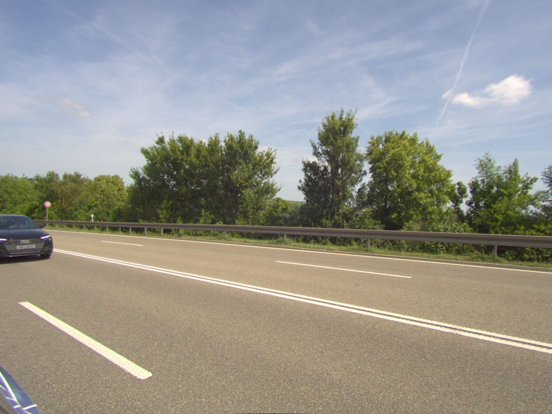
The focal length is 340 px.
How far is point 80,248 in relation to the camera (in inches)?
588

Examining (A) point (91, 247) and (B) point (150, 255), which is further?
(A) point (91, 247)

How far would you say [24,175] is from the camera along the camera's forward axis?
2187 inches

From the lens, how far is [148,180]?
28396 millimetres

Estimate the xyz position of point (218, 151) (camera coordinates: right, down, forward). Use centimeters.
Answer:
(-391, -365, 2335)

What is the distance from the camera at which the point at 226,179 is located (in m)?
23.1

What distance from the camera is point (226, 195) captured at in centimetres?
2336

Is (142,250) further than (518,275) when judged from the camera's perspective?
Yes

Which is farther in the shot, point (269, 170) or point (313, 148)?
point (269, 170)

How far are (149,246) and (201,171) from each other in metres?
11.0

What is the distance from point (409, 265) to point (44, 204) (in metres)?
44.0

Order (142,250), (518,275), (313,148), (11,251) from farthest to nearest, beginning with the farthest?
1. (313,148)
2. (142,250)
3. (11,251)
4. (518,275)

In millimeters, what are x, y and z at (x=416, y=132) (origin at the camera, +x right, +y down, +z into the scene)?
(6609, -3411, 16184)

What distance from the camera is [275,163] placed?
83.6ft

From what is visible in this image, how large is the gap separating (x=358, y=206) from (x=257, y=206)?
6.14 m

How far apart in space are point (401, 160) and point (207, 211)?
539 inches

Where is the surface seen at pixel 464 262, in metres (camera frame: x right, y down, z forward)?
(5.53, 1.59, 10.13)

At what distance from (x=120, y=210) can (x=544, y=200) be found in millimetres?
28585

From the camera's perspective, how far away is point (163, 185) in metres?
26.5

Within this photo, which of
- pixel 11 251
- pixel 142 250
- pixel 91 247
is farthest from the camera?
pixel 91 247

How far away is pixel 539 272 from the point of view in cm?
868

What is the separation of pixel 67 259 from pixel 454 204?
49.0ft

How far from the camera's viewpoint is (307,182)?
723 inches
